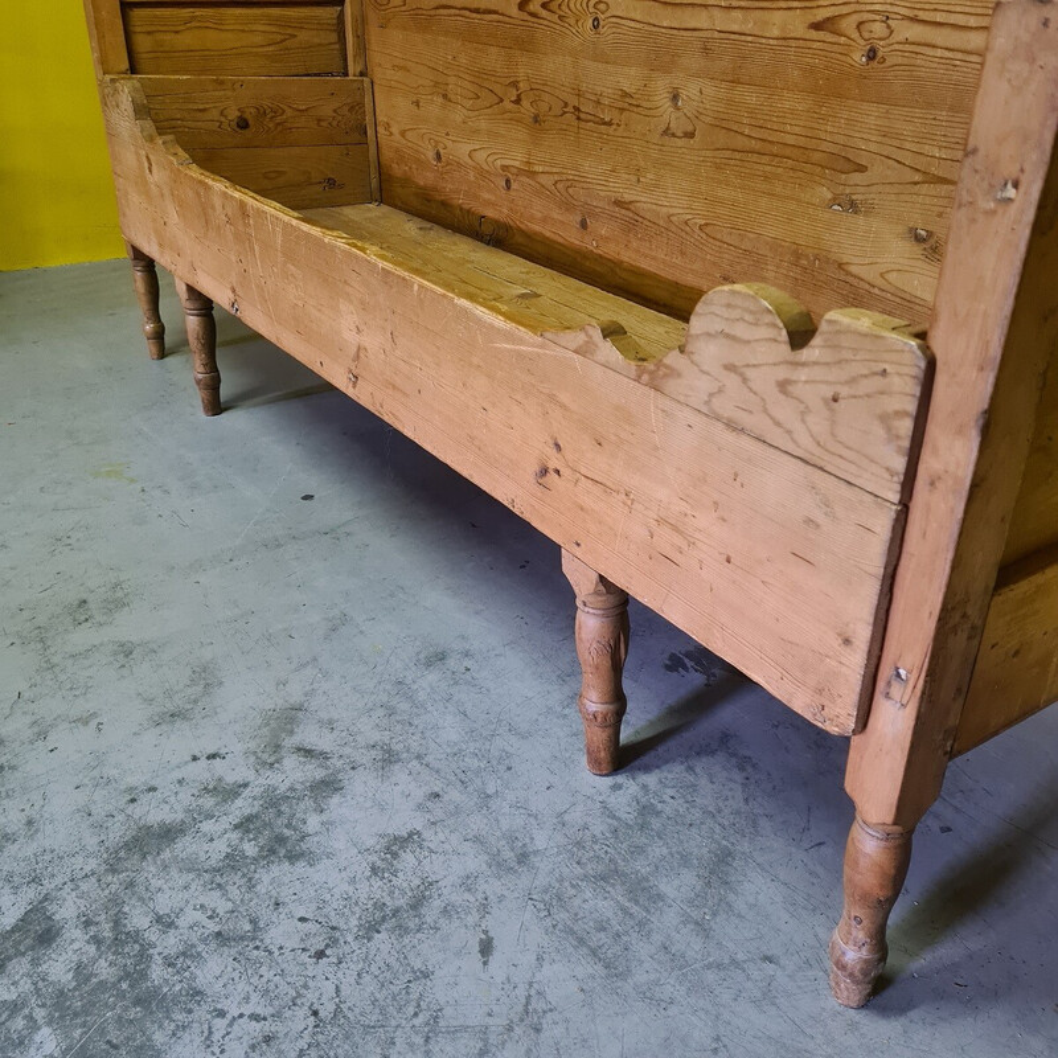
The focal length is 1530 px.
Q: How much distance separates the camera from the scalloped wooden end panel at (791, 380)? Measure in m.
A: The depth is 1.213 m.
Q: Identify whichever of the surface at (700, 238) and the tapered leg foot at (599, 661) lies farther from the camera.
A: It would be the surface at (700, 238).
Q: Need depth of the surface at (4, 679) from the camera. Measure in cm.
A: Roughly 179.1 cm from the viewpoint.
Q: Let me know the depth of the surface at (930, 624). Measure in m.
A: 1.186 m.
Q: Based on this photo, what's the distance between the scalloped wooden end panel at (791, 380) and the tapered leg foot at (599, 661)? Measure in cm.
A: Straight line: 45.6 cm.
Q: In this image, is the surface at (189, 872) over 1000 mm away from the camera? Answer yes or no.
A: Yes.
